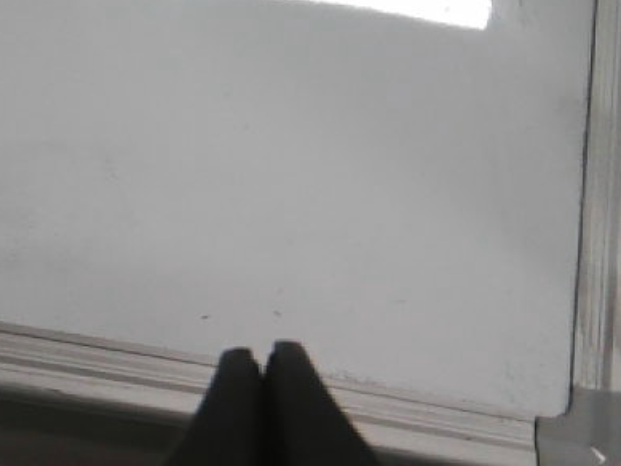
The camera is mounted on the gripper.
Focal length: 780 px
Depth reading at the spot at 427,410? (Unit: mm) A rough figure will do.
Roughly 240 mm
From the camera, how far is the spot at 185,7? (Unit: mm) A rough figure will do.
Roughly 254 mm
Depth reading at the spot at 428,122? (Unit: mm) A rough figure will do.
Roughly 259 mm
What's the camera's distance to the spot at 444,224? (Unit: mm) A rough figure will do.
Roughly 253 mm
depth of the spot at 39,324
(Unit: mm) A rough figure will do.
Roughly 229 mm
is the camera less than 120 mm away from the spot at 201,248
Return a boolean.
False
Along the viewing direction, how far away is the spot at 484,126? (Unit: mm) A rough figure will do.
Roughly 261 mm
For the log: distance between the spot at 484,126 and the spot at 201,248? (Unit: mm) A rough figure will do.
Roughly 101 mm
